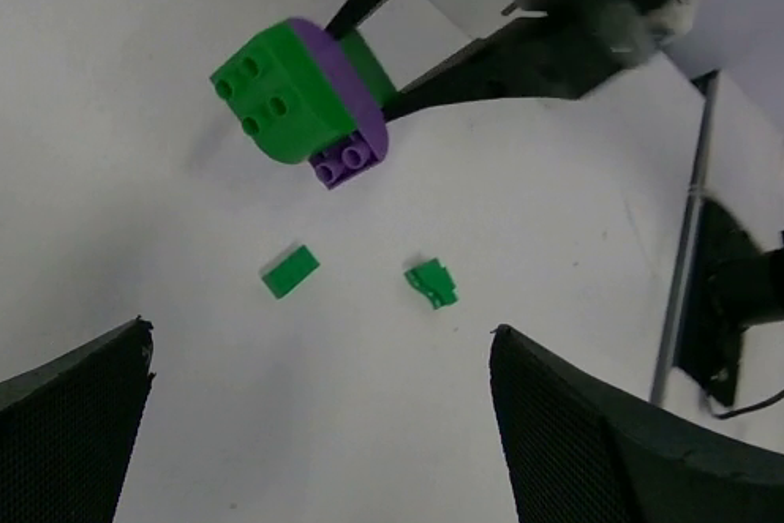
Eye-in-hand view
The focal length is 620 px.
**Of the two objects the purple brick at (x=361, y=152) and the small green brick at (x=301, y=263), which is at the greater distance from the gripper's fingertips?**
The small green brick

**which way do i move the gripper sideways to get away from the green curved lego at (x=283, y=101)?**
Right

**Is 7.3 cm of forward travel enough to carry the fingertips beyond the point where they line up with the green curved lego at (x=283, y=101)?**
No

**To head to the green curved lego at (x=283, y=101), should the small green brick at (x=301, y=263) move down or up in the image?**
Up

